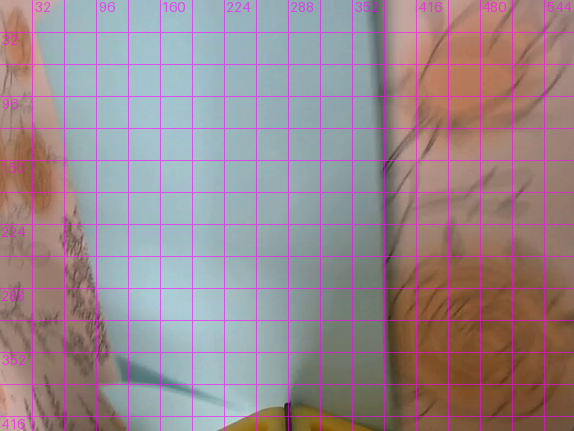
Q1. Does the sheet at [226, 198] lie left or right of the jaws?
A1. Left.

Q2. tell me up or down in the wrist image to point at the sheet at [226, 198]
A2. Up.

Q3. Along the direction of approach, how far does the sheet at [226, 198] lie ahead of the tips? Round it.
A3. 2 cm.

